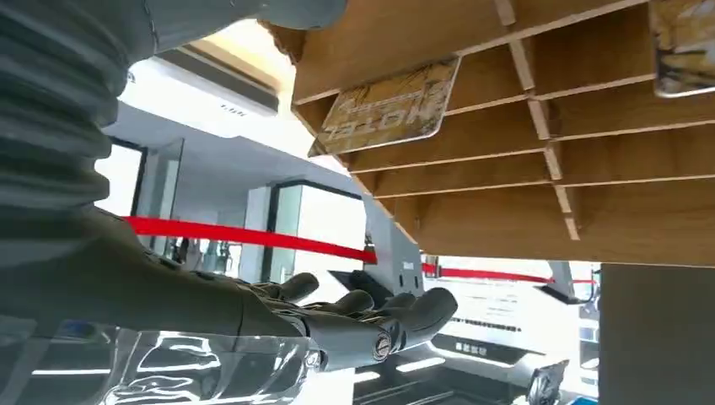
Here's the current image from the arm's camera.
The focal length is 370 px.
(1) The card seen at (389, 108) and the spot at (189, 62): which one is nearer to the camera?
1. the spot at (189, 62)
2. the card seen at (389, 108)
Solution: 2.
(2) Going by depth from the camera, is the spot at (345, 278) the nearer one relative to the spot at (255, 272)?
1. Yes
2. No
Solution: 1.
(3) Find the distance between the spot at (607, 237) and the camera.
1. 15 inches
2. 7 inches
Solution: 2.
(4) How far does the camera sit from the spot at (169, 78)?
1. 22 inches
2. 45 inches
3. 10 inches
Solution: 3.
(5) Report the point-to-point distance between the spot at (566, 116) and the card seen at (389, 108).
1. 3 inches
2. 1 inch
3. 5 inches
4. 10 inches
Solution: 1.
(6) What's the distance to the spot at (566, 116) from the camera position?
1. 4 inches
2. 6 inches
Solution: 2.
(7) What distance is the spot at (379, 270) from the camera at?
1. 59 inches
2. 23 inches
3. 14 inches
4. 37 inches
Solution: 1.
